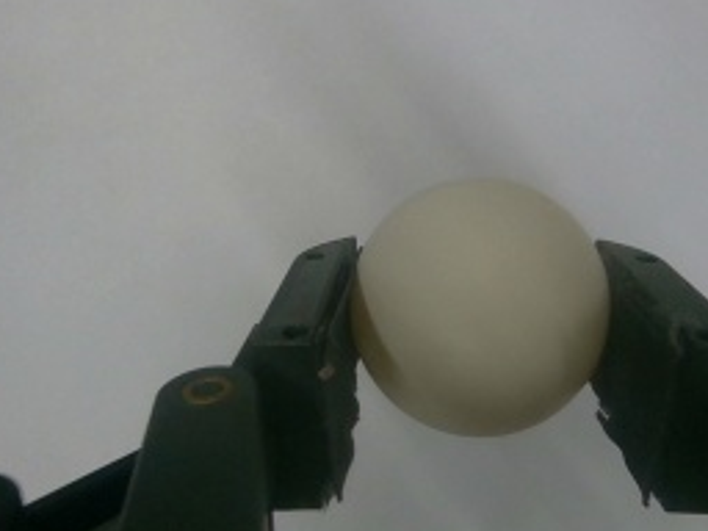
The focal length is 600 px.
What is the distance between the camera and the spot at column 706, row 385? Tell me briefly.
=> The spot at column 706, row 385 is at a depth of 3 inches.
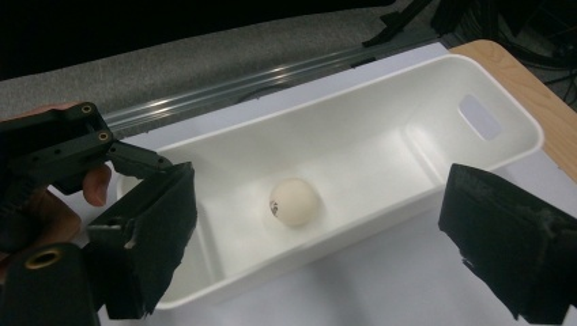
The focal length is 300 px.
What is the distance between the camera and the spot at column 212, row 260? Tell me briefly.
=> The spot at column 212, row 260 is at a depth of 10 inches.
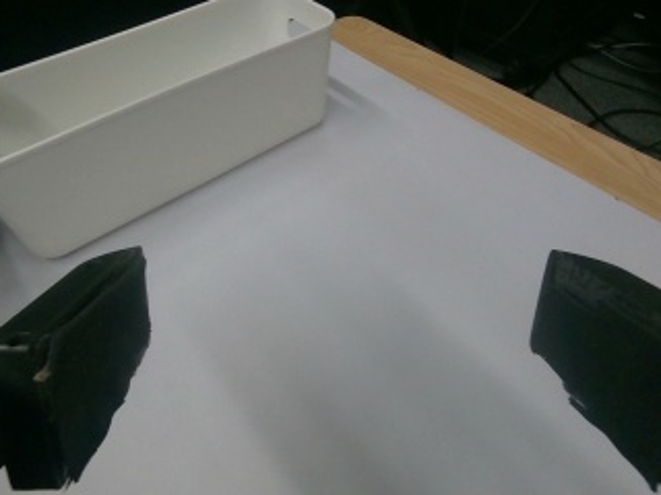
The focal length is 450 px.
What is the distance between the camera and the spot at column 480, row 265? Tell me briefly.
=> The spot at column 480, row 265 is at a depth of 13 inches.
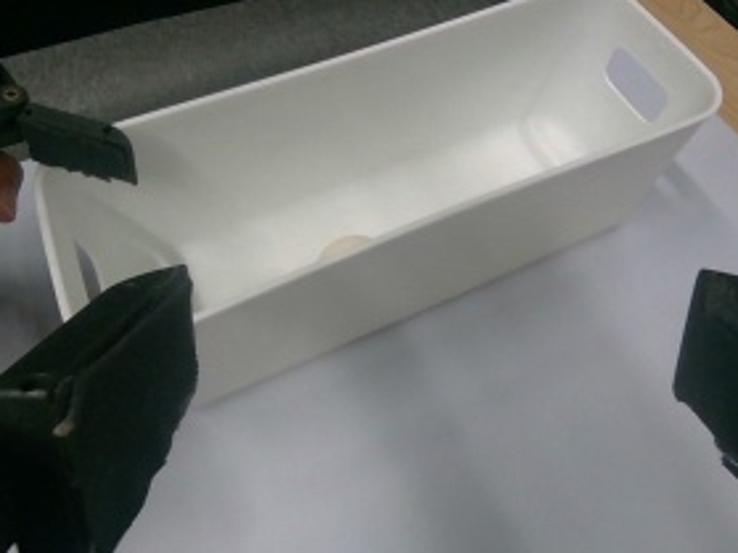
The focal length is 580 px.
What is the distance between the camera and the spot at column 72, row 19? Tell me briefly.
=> The spot at column 72, row 19 is at a depth of 42 inches.
